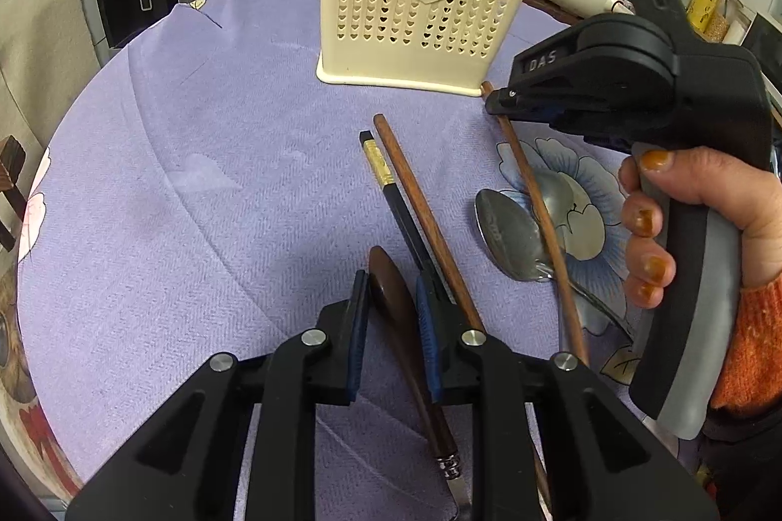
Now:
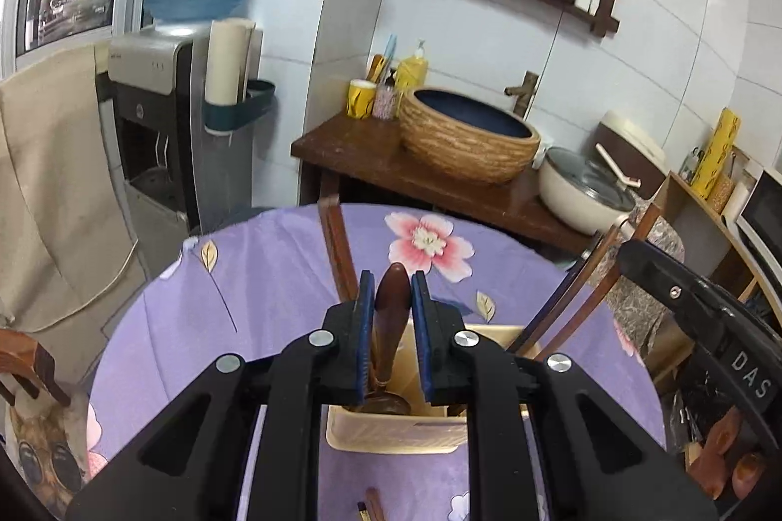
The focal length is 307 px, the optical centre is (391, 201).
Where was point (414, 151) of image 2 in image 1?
out of view
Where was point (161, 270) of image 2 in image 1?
hidden
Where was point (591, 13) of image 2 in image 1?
out of view
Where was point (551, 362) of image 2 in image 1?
on the gripper
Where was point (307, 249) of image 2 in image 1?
out of view
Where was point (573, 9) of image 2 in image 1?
out of view
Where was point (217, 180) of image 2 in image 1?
hidden
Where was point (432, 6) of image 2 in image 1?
out of view
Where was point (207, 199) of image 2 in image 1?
hidden
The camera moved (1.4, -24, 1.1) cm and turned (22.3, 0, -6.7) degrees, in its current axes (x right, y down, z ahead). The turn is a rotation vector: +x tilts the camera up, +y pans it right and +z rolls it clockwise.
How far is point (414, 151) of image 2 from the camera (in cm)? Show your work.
Same point in image 1: out of view, so can't triangulate
Estimated depth ≈ 74.2 cm
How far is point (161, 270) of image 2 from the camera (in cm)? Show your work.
Same point in image 1: hidden, so can't triangulate
Estimated depth ≈ 80.6 cm
